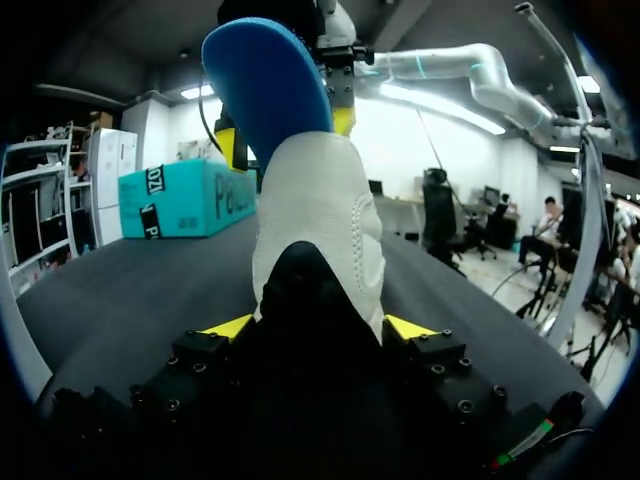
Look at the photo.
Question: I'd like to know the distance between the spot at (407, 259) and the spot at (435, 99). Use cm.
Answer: 362.5

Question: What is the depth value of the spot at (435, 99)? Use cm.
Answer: 242.5

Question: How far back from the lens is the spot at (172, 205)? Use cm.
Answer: 35.0

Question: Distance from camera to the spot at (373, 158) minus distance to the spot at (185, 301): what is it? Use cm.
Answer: 287.2

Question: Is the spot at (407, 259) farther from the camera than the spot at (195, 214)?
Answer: No.

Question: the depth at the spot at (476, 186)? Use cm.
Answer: 325.0

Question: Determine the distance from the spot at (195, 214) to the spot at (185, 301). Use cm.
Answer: 26.1

